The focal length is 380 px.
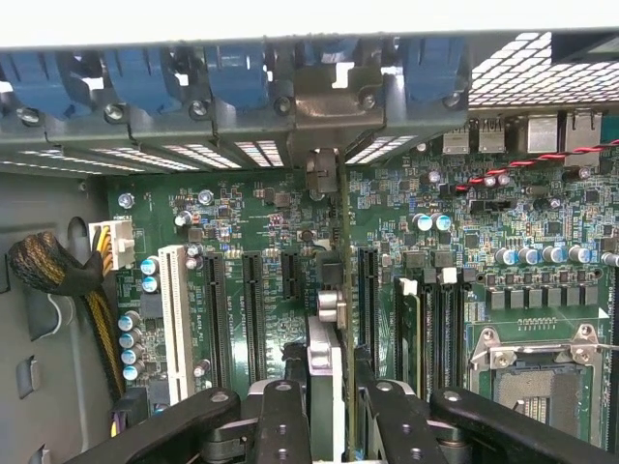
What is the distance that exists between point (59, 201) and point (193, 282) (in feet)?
0.240

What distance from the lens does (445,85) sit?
83 mm

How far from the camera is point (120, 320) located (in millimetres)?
198

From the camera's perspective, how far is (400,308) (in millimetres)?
201

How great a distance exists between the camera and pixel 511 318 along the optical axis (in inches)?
8.29

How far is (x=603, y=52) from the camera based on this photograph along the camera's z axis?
0.232 feet

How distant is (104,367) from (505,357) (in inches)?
8.49

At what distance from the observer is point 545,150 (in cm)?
17.5

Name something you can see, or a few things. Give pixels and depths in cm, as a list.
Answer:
- CPU socket (532, 383): 21.3 cm
- gpu (325, 362): 12.9 cm

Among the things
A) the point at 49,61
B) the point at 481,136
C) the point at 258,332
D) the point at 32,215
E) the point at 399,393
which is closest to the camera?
the point at 49,61

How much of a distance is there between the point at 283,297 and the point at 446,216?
96 millimetres

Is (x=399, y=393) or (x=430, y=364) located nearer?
(x=399, y=393)

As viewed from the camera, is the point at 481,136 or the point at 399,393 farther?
the point at 481,136

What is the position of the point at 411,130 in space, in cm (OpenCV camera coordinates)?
(2.7, -2.8, 10.1)

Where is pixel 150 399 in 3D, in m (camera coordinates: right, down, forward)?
(-0.087, 0.089, 0.207)

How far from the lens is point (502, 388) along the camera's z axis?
0.697 ft

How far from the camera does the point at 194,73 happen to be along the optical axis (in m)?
0.088

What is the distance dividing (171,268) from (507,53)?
0.538 feet
